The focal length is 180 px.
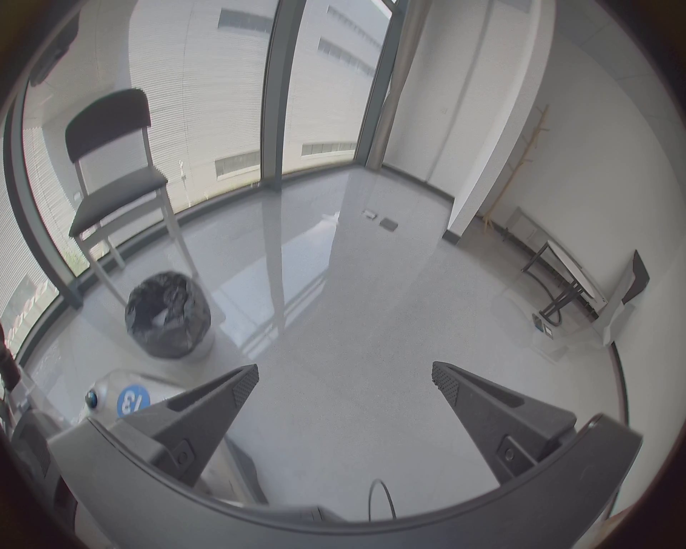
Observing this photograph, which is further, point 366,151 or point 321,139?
point 366,151

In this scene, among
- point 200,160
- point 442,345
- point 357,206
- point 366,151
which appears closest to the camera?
point 442,345

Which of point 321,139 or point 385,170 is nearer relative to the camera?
point 321,139

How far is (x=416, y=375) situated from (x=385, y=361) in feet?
0.441

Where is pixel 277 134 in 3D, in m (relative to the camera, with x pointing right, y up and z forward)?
(-0.432, 0.924, 1.005)

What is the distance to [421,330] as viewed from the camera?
772 mm

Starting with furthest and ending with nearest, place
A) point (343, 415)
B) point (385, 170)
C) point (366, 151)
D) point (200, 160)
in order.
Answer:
1. point (385, 170)
2. point (366, 151)
3. point (200, 160)
4. point (343, 415)

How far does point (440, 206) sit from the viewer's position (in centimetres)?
193.9

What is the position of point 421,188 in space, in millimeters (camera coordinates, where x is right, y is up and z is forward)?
(1082, 1181, 2267)

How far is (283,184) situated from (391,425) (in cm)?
168.8

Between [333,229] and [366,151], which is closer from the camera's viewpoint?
[333,229]

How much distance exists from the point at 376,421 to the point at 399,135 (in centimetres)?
283.1

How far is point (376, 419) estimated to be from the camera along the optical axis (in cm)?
50.2

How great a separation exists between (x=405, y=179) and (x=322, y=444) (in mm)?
2811

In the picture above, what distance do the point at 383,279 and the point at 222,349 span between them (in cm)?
77.1

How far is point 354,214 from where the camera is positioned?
52.08 inches

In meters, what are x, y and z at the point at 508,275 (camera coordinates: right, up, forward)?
(1.483, -0.001, 1.311)

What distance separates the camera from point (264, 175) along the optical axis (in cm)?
126.1

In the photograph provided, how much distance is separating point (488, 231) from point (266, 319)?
2.531 meters

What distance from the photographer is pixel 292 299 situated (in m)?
0.751

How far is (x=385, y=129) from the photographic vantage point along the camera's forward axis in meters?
1.853

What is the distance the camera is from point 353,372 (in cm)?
60.2

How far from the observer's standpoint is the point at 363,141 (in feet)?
6.757
